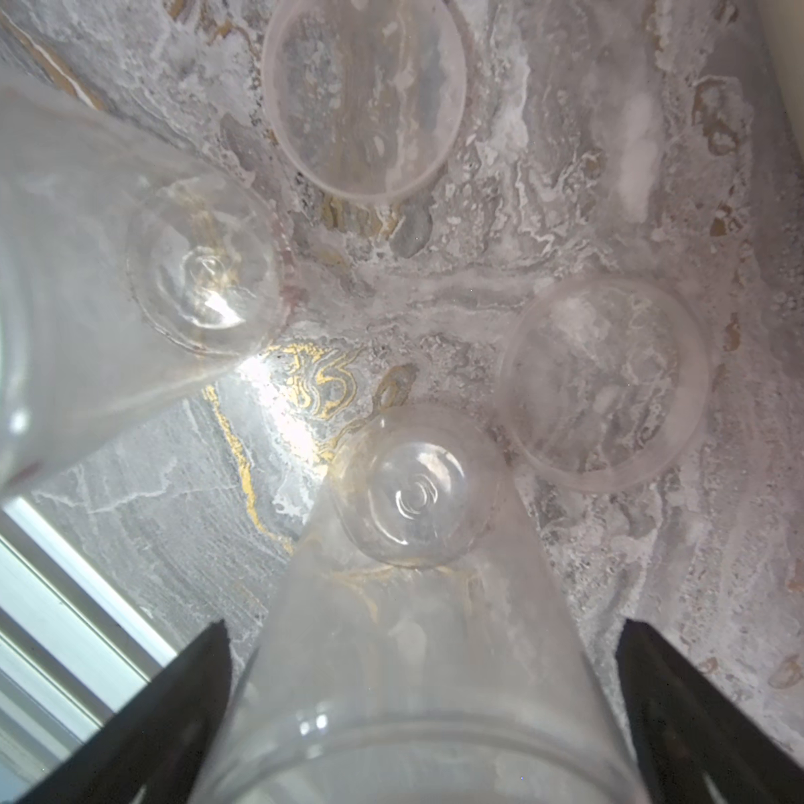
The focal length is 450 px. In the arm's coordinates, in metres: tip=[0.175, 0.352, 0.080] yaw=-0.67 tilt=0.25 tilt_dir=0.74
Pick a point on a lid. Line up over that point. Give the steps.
Lid: pixel (605, 370)
Going straight down, the gripper lands at: (416, 502)
Error right in the picture ≈ 0.064 m
Error up in the picture ≈ 0.045 m
Picture right, in the arm's axes = (cos(yaw), sin(yaw)) = (cos(-0.67), sin(-0.67)) = (0.784, -0.621)
Picture up, in the arm's axes = (-sin(yaw), cos(yaw)) = (0.621, 0.784)
Move = error right * picture right + error up * picture up = 0.064 * (0.784, -0.621) + 0.045 * (0.621, 0.784) = (0.078, -0.004) m
Target = tip + move = (0.175, 0.352) + (0.078, -0.004) = (0.253, 0.348) m
Length of the move = sqrt(0.078^2 + (-0.004)^2) = 0.078 m
Lined up before the move (within 0.02 m)? 0.078 >= 0.02, so no
